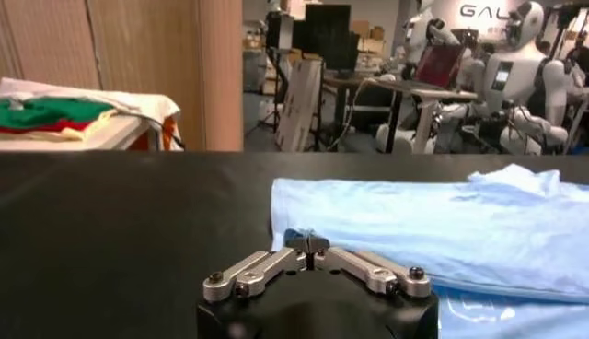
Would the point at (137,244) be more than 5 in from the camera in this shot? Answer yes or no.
Yes.
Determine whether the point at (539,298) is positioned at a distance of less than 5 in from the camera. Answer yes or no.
No.
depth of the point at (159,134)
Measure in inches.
39.9 in.
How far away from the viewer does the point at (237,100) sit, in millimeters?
1394 mm.
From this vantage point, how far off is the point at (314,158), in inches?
20.7 in.
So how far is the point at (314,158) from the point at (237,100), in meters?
0.964 m.
